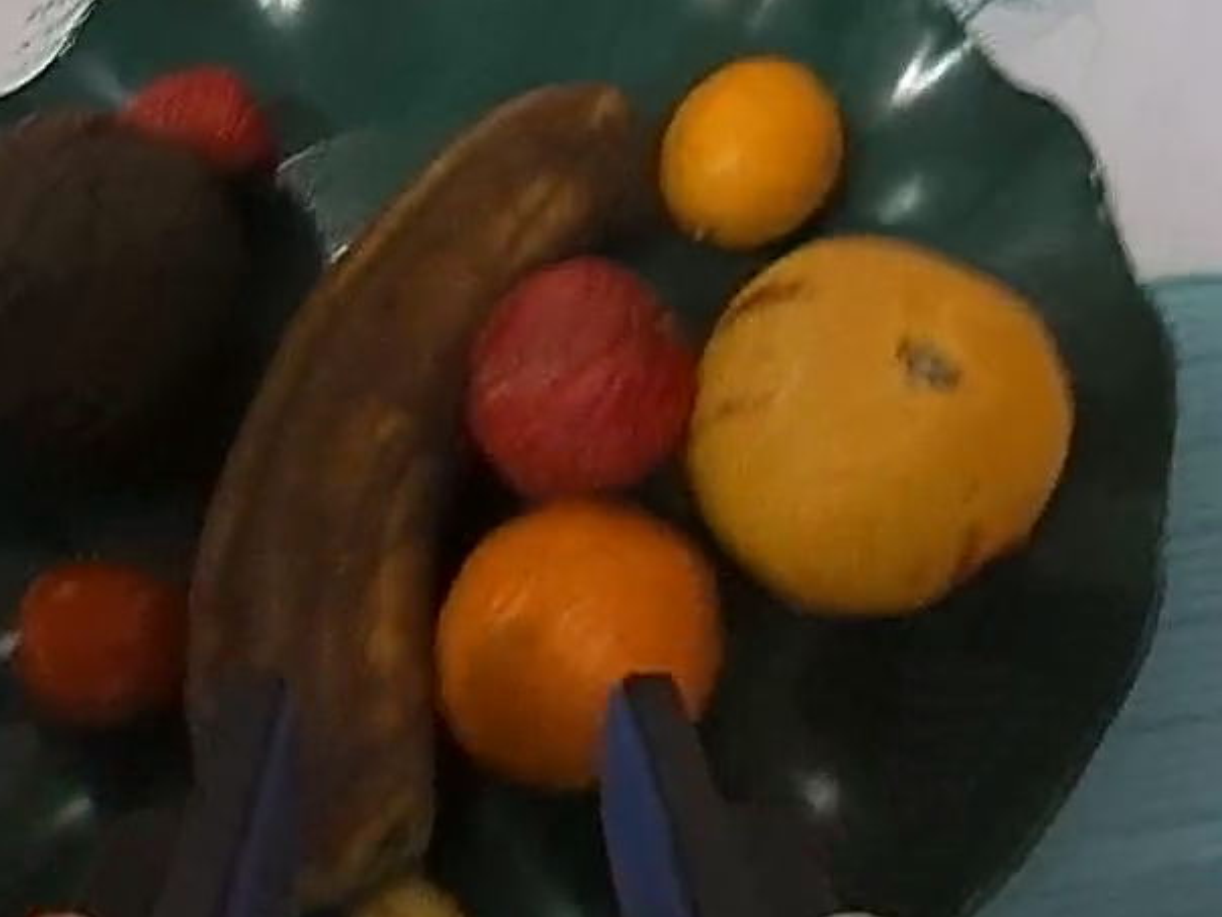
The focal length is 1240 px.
If a person has spotted the orange @ (573, 598), is looking leftward in the picture the right advice for finding the large yellow-orange fruit @ (889, 405)? Return JSON.
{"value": "no"}
If the large yellow-orange fruit @ (889, 405) were shoved to the left across the picture, would it head toward the edge or the middle? Return JSON.
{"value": "the middle"}
Suppose two grippers wait at opposite side edges of the image. Which one, right or left, has the longer reach to the dark green wavy-rimmed bowl @ (933, 733)? Return JSON.
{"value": "left"}
Hit the dark green wavy-rimmed bowl @ (933, 733) from its left side, as seen in the image: would it move toward the picture's middle? Return JSON.
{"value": "no"}
